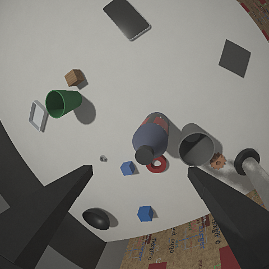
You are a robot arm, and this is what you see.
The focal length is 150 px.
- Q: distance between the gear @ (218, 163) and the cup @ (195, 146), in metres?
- Approximately 0.101 m.
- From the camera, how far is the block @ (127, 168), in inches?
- Approximately 17.0 in.
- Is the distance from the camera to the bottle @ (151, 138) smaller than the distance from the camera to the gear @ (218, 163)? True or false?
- True.
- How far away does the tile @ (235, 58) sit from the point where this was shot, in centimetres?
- Approximately 27.4 cm.
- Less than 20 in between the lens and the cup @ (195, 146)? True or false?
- True.
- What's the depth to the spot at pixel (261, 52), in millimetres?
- Approximately 244 mm.
